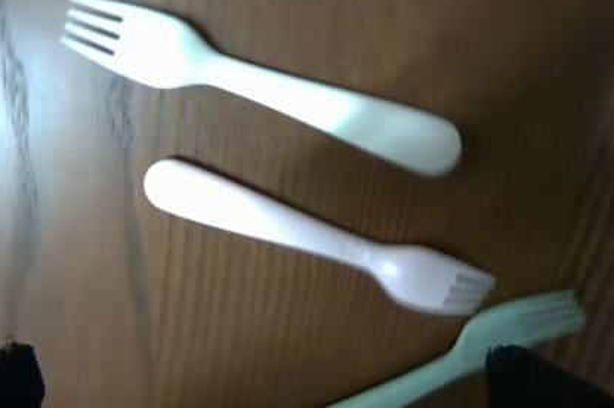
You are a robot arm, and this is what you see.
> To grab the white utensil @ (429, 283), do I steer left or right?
Right
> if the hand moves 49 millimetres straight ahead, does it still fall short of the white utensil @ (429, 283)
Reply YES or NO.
YES
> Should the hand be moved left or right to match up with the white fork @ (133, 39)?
Left
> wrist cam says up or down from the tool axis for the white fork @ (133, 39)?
Up
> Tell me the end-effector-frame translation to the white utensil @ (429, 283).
77 millimetres to the right, 55 millimetres down, 106 millimetres forward
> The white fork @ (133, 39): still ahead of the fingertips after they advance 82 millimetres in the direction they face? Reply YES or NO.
YES
